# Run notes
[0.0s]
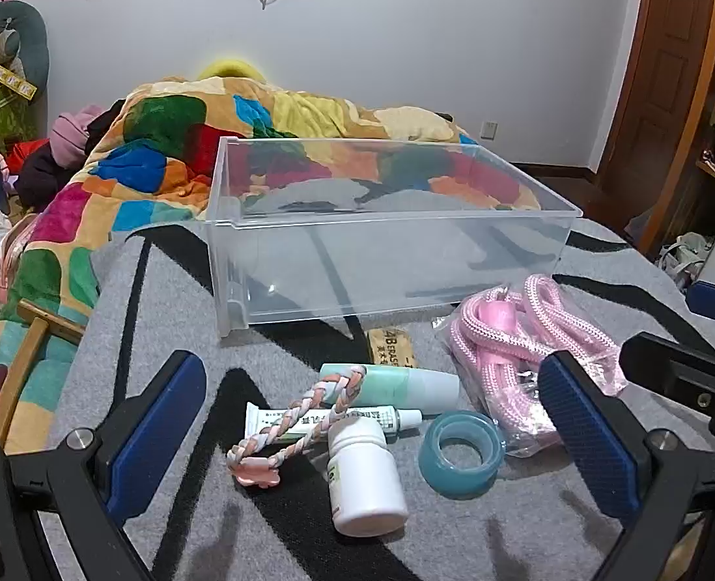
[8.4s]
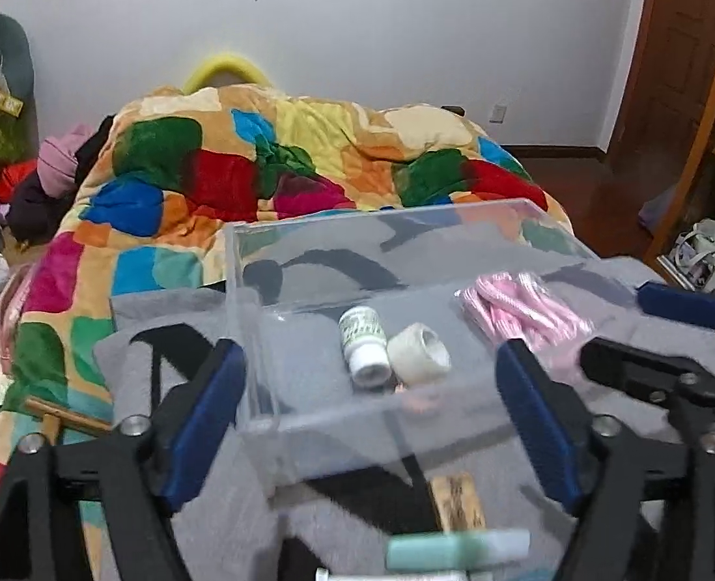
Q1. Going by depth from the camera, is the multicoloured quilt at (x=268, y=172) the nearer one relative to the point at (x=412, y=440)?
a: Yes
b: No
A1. b

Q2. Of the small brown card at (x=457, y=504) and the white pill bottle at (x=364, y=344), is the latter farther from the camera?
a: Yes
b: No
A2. a

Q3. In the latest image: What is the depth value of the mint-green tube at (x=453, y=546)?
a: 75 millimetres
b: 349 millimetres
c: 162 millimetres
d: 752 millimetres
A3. c

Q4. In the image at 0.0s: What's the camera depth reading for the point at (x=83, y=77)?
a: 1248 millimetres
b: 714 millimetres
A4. a

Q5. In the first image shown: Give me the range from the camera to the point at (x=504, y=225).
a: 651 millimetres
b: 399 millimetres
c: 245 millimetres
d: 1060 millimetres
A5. c

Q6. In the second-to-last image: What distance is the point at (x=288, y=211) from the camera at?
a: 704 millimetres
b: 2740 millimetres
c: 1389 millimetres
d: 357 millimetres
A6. d

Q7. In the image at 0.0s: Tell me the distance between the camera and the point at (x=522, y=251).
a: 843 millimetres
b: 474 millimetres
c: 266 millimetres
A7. c

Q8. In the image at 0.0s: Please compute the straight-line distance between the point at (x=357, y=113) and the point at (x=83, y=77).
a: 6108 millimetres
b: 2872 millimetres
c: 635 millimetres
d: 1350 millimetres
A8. d

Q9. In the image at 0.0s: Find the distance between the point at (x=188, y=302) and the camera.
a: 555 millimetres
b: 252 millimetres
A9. b

